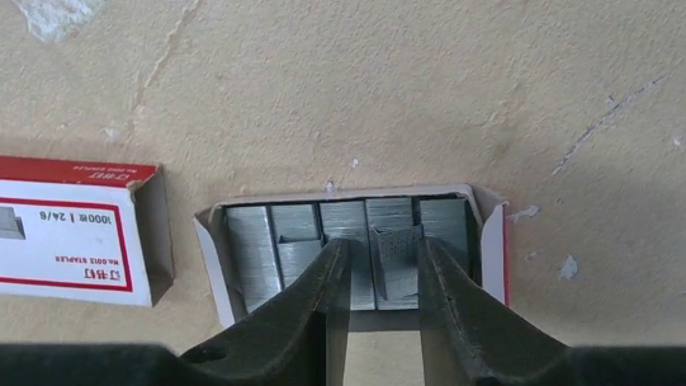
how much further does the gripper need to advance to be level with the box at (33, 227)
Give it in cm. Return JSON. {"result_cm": 0.6}
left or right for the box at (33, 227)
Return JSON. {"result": "left"}
